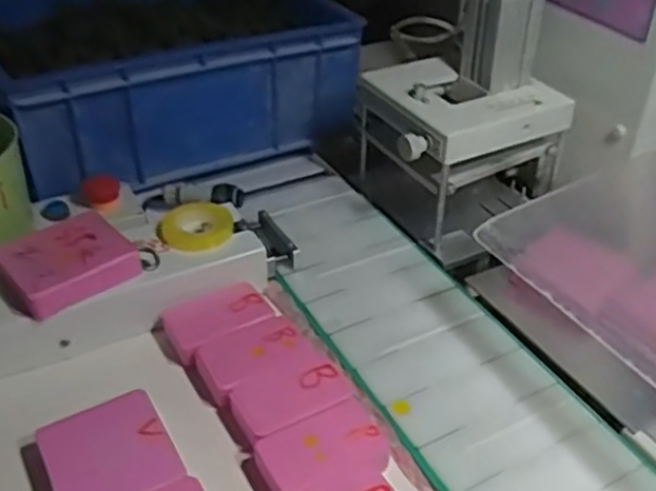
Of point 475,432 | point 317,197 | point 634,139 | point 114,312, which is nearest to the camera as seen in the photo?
point 475,432

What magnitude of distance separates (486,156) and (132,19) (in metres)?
0.354

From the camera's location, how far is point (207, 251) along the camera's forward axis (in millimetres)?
541

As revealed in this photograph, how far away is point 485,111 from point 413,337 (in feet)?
0.635

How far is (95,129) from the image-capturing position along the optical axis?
24.96 inches

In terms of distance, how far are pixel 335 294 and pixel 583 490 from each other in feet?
0.744

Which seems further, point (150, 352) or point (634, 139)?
point (634, 139)

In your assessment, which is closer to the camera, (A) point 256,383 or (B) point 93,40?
(A) point 256,383

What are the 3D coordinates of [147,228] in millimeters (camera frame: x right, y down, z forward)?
(-141, -13, 573)

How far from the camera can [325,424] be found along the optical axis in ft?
1.433

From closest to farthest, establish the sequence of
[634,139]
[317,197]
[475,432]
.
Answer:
[475,432] < [634,139] < [317,197]

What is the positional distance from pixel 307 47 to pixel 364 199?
15.8 cm

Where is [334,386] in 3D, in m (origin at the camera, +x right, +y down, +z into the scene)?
(0.004, 0.090, 0.464)

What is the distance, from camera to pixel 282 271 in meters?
0.571

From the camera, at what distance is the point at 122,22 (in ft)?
2.248

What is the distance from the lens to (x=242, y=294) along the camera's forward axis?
534 mm

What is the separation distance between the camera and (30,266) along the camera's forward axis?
487 millimetres

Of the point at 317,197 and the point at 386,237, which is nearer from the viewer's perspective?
the point at 386,237

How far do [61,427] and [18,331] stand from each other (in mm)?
81

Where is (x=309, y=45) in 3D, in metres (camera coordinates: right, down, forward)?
(-0.017, -0.189, 0.696)

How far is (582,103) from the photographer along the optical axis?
60.7 centimetres

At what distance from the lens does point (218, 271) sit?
1.749ft

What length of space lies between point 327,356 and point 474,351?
0.337ft
